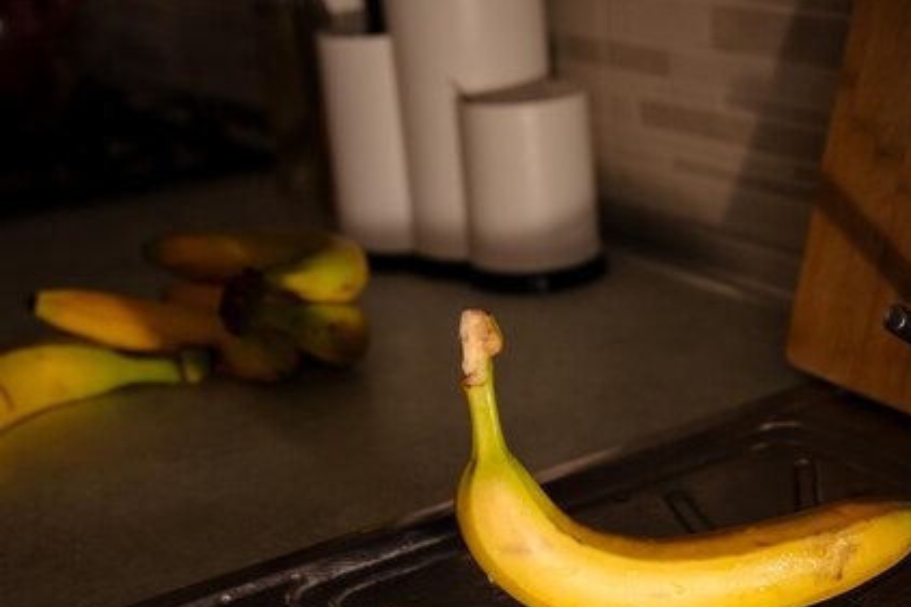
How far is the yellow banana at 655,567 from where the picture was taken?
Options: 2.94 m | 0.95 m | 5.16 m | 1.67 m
0.95 m
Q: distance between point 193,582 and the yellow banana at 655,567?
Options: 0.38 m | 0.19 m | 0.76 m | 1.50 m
0.19 m
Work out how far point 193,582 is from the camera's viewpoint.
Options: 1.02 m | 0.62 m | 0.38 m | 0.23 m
1.02 m
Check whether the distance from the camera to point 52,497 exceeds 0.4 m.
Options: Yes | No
Yes
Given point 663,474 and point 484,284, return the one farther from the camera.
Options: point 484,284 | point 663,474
point 484,284
